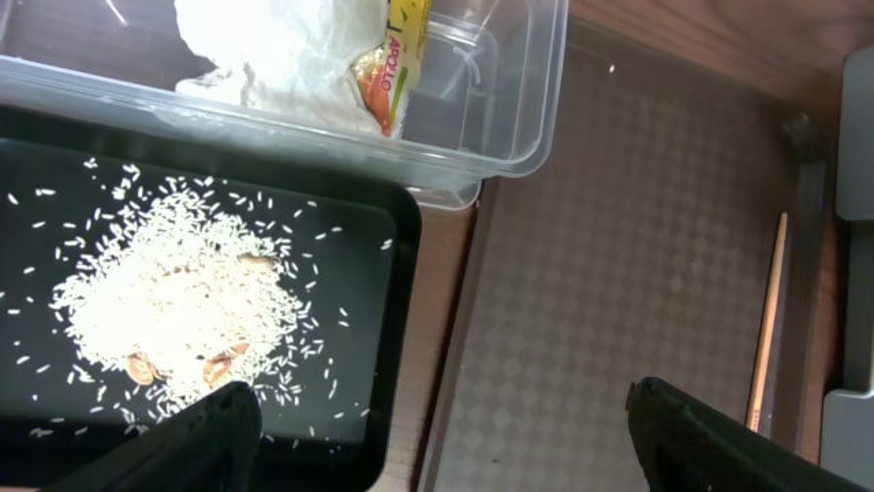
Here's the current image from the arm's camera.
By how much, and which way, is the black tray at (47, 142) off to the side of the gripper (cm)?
24 centimetres to the left.
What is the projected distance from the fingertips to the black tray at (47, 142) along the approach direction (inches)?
~8 inches.
